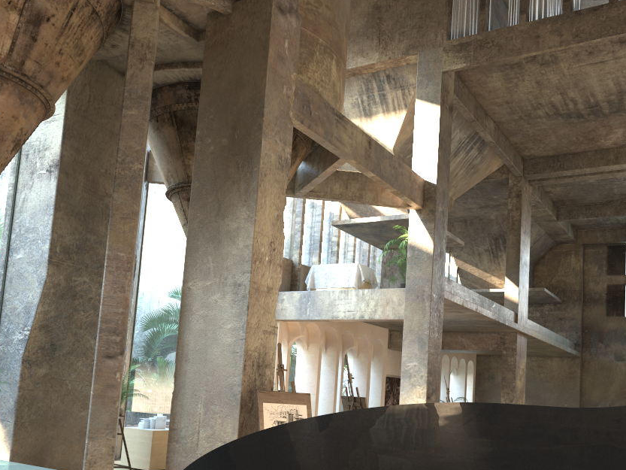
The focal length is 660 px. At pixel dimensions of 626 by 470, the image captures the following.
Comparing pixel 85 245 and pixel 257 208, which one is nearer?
pixel 257 208

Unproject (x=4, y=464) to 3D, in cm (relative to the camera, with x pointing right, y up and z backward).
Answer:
(-338, -250, -706)

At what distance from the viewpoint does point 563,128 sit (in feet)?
61.7

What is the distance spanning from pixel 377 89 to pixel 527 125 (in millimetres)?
4917

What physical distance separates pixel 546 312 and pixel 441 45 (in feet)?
55.4

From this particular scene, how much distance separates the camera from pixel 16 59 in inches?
308

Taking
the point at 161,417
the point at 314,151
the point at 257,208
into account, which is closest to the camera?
the point at 257,208

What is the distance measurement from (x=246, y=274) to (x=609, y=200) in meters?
20.4

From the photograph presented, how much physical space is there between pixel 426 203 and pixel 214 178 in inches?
278

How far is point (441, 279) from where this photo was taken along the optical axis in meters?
14.4

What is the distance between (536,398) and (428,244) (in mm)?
16789

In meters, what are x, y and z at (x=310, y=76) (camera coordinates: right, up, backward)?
(-0.03, 2.55, -11.17)

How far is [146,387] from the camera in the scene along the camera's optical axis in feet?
164

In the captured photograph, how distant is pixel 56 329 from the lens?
9.81m

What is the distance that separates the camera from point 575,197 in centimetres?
2442

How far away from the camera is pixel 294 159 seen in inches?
472

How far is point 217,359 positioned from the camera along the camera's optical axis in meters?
7.79

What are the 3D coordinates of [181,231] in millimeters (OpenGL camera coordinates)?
(-11482, 188, -58605)

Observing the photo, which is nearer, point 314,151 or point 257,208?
point 257,208

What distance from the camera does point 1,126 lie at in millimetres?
7952

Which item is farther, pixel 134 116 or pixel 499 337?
pixel 499 337

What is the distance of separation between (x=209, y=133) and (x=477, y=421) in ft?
25.2

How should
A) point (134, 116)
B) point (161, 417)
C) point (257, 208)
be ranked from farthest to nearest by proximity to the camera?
point (161, 417)
point (134, 116)
point (257, 208)
